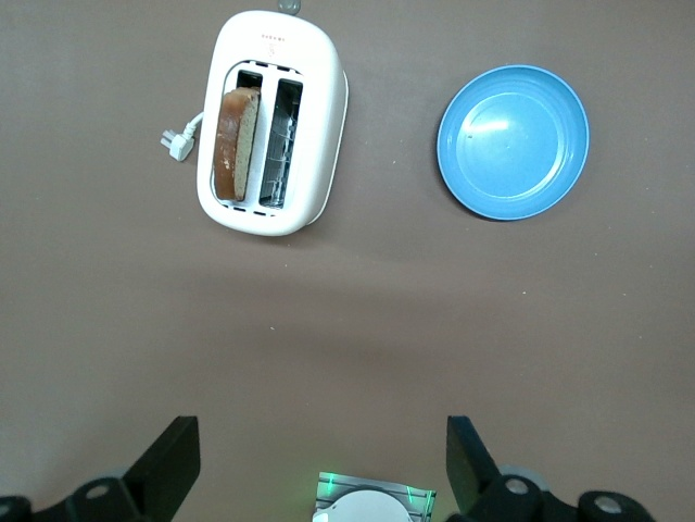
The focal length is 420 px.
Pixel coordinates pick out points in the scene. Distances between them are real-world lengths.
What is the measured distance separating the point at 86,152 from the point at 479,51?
0.562m

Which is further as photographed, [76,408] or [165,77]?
[76,408]

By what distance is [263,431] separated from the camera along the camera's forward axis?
681 millimetres

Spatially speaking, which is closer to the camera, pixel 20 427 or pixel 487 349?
pixel 487 349

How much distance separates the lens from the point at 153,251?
0.622 m

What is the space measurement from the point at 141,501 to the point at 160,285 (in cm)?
57.3

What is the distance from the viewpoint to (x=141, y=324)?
648 millimetres

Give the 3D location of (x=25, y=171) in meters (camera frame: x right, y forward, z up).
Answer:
(-0.471, 0.603, 0.136)

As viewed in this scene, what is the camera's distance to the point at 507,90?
551mm

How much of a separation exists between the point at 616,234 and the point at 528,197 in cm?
14.4

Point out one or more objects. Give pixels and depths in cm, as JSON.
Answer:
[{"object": "toaster", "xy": [274, 123], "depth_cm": 43.3}]

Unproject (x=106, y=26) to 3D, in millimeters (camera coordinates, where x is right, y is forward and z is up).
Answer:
(-328, 560, 321)

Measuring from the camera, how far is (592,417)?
0.656 m

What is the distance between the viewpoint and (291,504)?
2.328 ft

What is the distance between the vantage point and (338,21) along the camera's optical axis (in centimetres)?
55.0

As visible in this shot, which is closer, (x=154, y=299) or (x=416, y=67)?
(x=416, y=67)

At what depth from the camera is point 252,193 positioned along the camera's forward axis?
442mm

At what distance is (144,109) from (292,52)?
28.6cm
